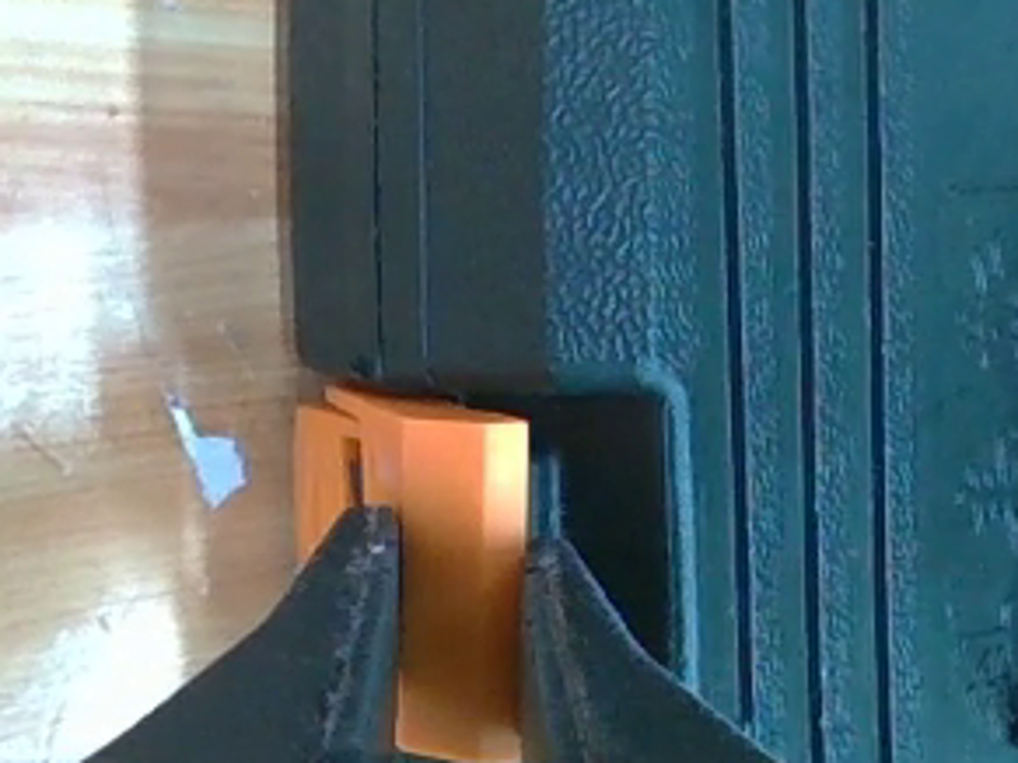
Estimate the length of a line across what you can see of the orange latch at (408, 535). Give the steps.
Actual span ≈ 3.6 cm
Edges: (401, 748), (414, 402)
Apparent span = √((414 - 401)² + (748 - 402)²) = 346 px
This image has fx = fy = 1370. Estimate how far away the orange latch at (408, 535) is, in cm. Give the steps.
Distance from the camera = focal length × actual span / apparent span = 1370 × 3.6 / 346 = 14.3 cm
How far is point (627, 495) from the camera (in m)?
0.15
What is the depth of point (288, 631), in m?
0.11
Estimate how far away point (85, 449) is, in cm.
17.3
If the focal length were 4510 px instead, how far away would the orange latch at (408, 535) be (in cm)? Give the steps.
Distance from the camera = focal length × actual span / apparent span = 4510 × 3.6 / 346 = 46.9 cm
